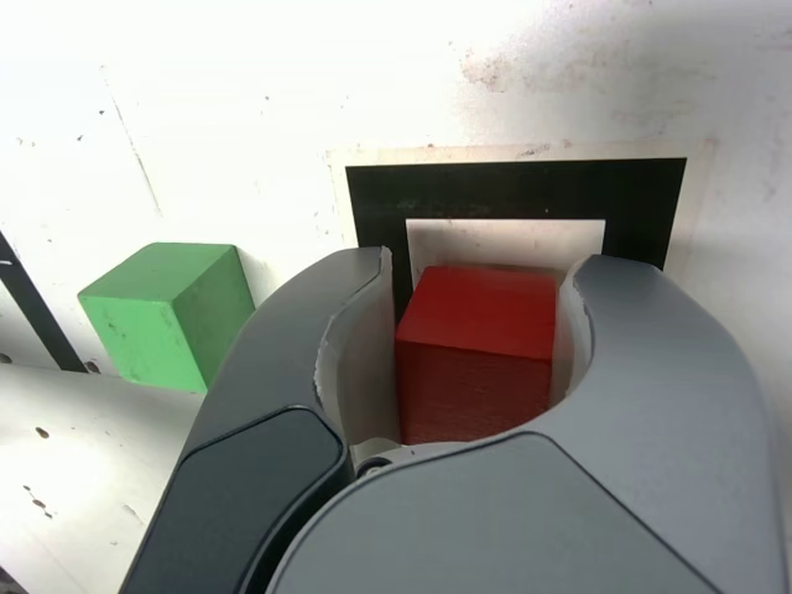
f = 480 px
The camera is 142 millimeters above the table.
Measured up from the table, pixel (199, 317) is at 31 millimeters.
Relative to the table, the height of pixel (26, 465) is 0 millimeters.
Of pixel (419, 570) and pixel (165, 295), pixel (165, 295) is lower.
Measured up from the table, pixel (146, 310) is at 40 millimeters.
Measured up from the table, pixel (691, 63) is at 0 millimeters.
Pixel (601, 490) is 104 millimeters above the table.
